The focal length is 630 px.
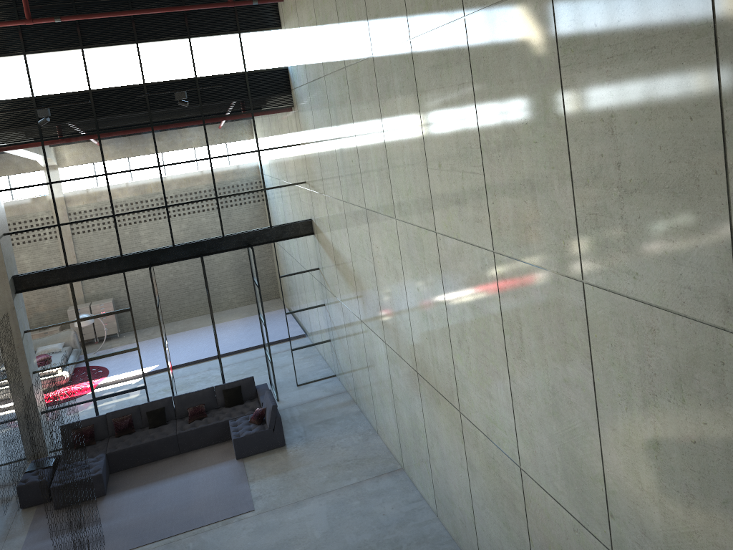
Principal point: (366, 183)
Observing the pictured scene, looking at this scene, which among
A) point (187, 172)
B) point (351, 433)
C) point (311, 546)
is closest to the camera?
point (311, 546)

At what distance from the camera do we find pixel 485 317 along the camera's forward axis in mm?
6622

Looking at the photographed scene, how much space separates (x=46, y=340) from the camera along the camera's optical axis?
43.0 feet

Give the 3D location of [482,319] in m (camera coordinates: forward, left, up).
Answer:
(6.70, -1.24, -1.45)

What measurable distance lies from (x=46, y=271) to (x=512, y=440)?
1037cm

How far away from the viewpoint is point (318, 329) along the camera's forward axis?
14855 millimetres

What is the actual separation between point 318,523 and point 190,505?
243 centimetres

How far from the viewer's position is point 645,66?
3.86 m

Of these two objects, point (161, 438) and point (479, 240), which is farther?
point (161, 438)

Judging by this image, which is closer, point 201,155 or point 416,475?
point 416,475

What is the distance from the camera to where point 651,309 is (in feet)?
13.7

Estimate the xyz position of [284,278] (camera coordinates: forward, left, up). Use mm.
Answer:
(14538, 1897, -2215)

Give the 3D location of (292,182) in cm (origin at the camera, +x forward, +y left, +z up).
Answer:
(1445, 170, 1)

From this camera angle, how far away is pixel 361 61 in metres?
9.10

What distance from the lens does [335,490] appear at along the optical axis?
34.2 feet

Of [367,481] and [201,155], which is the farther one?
[201,155]

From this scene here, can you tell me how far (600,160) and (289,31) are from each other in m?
10.1

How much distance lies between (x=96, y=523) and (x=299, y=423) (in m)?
4.05

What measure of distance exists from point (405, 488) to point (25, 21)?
10895 millimetres

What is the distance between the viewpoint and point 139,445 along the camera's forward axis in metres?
12.1

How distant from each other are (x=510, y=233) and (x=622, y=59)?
2198 millimetres

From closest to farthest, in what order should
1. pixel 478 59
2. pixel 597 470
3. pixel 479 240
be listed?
pixel 597 470 < pixel 478 59 < pixel 479 240

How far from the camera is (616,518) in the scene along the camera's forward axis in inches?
196
